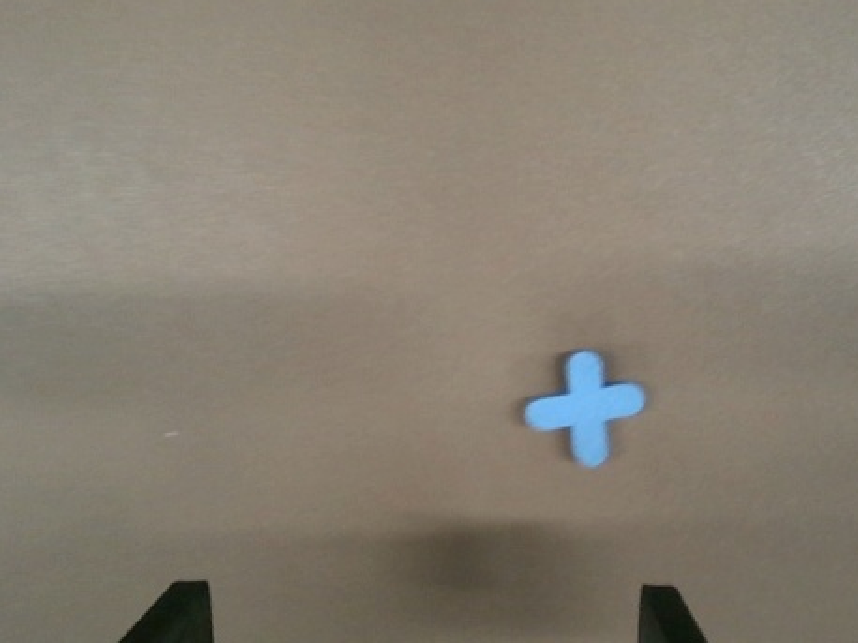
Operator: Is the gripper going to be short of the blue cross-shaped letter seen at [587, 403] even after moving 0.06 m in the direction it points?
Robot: nope
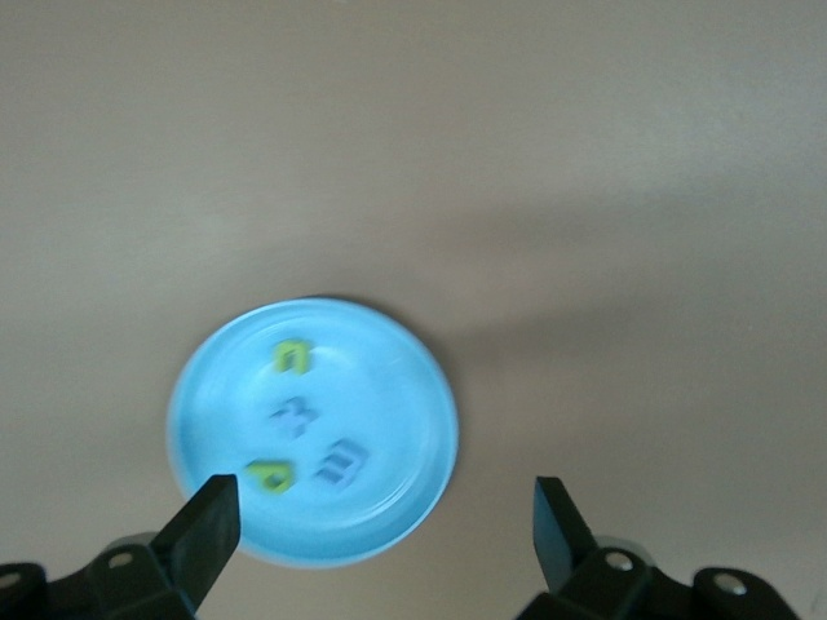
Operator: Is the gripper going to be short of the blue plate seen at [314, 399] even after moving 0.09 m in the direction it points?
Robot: yep
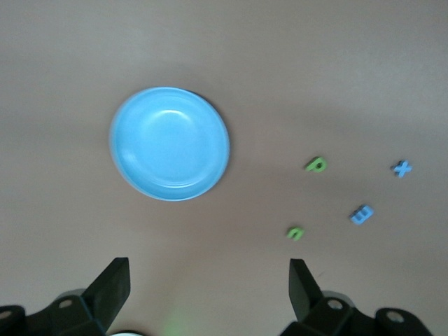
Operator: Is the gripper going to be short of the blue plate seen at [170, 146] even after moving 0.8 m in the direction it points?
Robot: nope
